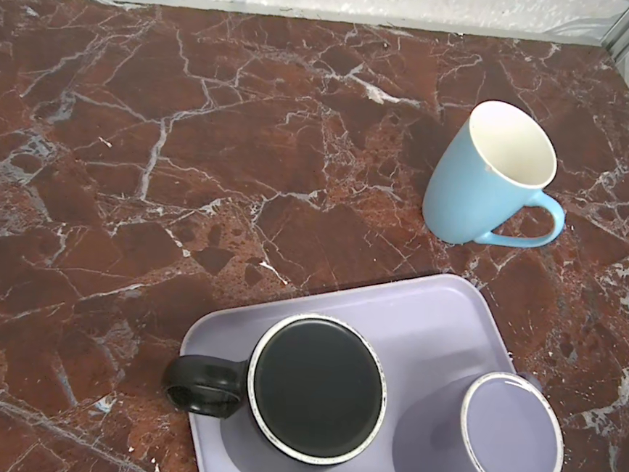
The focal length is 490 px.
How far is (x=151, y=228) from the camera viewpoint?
38.9 centimetres

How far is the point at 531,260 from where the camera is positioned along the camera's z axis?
1.634ft

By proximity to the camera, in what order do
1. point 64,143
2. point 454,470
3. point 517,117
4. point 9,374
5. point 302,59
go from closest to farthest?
point 454,470 → point 9,374 → point 64,143 → point 517,117 → point 302,59

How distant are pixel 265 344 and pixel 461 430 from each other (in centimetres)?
13.0

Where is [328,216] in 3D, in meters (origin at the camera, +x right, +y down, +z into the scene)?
(0.013, -0.014, 0.447)

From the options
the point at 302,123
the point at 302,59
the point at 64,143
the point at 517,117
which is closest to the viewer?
the point at 64,143

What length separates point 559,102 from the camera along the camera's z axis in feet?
2.147

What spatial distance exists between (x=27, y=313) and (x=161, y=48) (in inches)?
10.52

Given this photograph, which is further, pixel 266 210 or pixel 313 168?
pixel 313 168

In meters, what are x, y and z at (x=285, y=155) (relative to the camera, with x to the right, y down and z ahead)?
(-0.026, -0.067, 0.467)

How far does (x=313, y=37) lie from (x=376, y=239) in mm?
240

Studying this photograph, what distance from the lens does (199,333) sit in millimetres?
347

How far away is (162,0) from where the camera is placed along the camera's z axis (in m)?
0.537

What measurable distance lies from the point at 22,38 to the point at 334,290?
332 millimetres

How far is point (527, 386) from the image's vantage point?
0.309 metres

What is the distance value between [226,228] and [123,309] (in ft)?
0.336

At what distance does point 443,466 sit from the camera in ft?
0.974

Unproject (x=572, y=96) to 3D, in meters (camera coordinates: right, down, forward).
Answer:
(0.349, -0.171, 0.671)

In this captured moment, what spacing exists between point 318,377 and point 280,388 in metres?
0.023

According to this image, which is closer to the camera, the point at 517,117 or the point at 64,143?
the point at 64,143

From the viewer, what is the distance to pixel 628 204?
59.4 centimetres

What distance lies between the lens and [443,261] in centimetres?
46.1

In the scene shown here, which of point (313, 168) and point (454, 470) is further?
point (313, 168)
